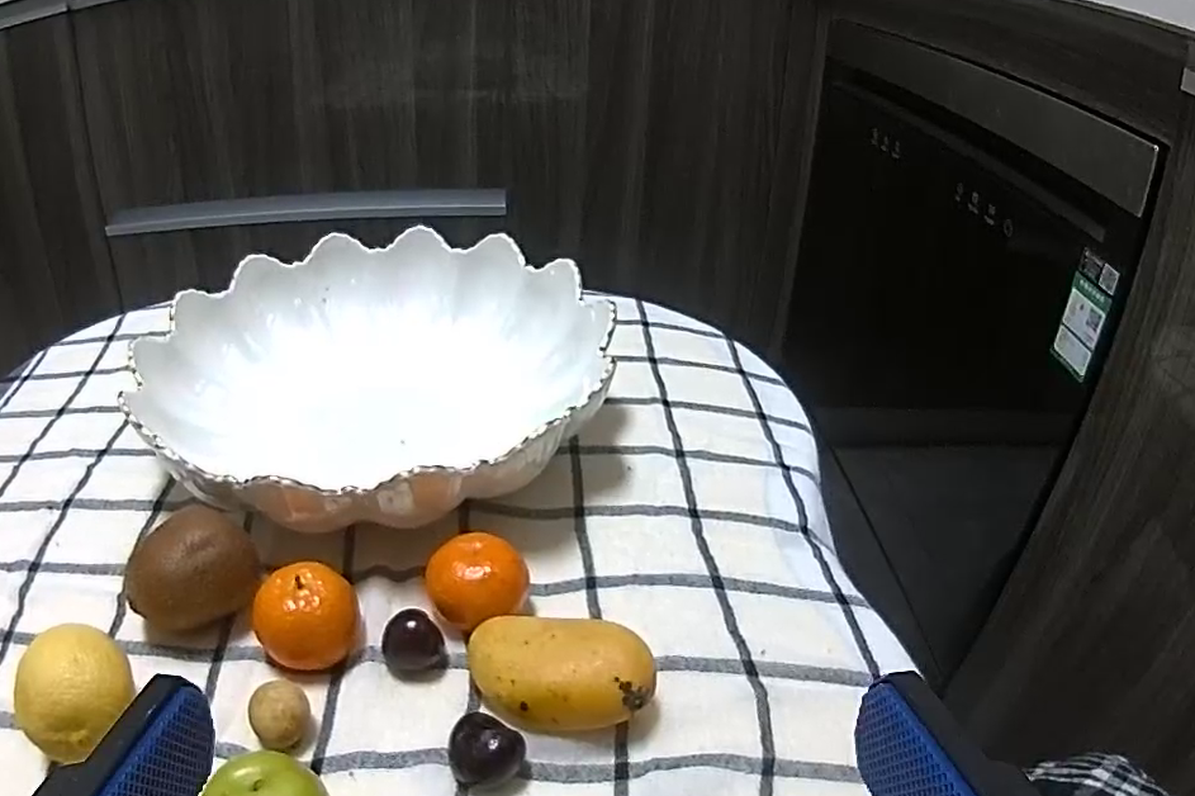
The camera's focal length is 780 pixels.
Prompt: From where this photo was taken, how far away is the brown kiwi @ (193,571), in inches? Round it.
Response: 12 in.

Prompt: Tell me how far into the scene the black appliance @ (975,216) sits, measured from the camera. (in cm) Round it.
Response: 57 cm.

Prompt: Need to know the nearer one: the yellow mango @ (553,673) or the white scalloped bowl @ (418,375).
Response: The yellow mango.

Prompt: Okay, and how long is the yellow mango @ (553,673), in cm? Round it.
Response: 7 cm.

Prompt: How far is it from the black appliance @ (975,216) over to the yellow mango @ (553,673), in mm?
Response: 540 mm.

